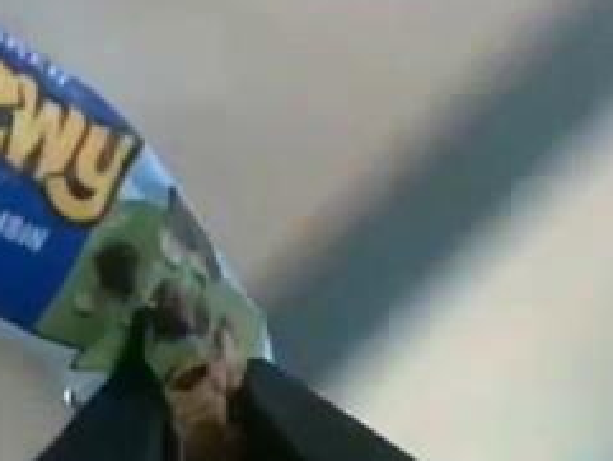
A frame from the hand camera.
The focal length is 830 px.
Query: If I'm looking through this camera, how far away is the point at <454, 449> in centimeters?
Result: approximately 17.3 cm
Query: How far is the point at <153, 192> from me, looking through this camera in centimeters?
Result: approximately 8.9 cm
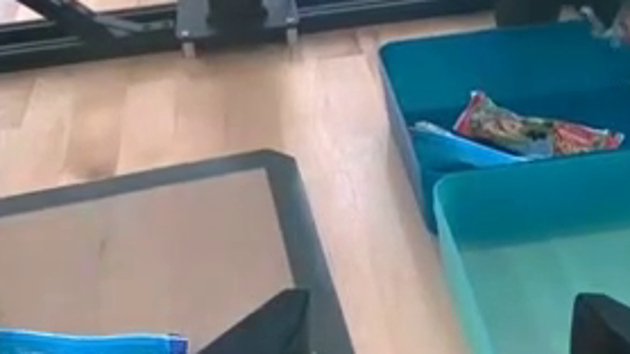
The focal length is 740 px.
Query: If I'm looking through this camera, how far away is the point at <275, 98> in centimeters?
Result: approximately 69.5 cm
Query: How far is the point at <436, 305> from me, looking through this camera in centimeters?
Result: approximately 48.0 cm
